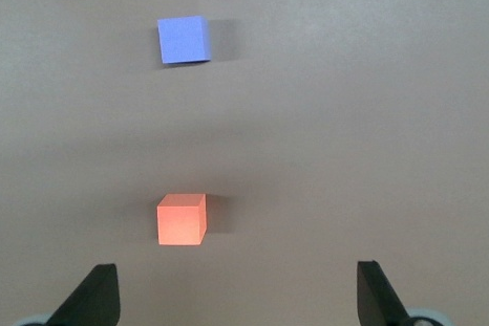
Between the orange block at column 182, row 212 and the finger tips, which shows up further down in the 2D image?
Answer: the finger tips
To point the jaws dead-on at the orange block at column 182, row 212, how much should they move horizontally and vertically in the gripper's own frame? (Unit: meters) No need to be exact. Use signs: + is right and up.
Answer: (-0.11, -0.12)
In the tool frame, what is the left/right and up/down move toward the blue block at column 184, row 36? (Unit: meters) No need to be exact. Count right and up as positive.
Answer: (-0.09, 0.13)
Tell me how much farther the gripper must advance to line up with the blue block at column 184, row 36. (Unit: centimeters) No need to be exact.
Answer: 40
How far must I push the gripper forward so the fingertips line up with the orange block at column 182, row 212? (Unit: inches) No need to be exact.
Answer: 16
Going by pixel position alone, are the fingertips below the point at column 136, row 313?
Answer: no
